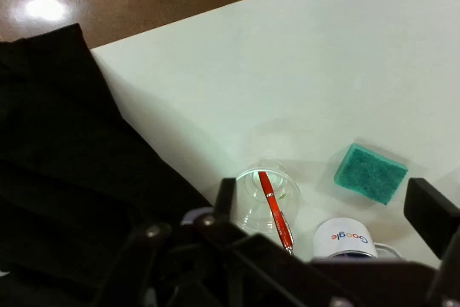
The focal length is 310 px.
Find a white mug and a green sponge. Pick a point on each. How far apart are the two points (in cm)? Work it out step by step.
White mug: pixel (341, 236), depth: about 43.0 cm
Green sponge: pixel (369, 174), depth: about 42.5 cm
Offset across the image: about 9.3 cm
Depth offset = 43.0 - 42.5 = 0.5 cm
Distance = sqrt(offset across the image^2 + depth offset^2) = sqrt(9.3^2 + 0.5^2) = 9.3 cm
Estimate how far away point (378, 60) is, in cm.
38.6
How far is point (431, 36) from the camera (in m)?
0.371
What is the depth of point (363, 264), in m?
0.094
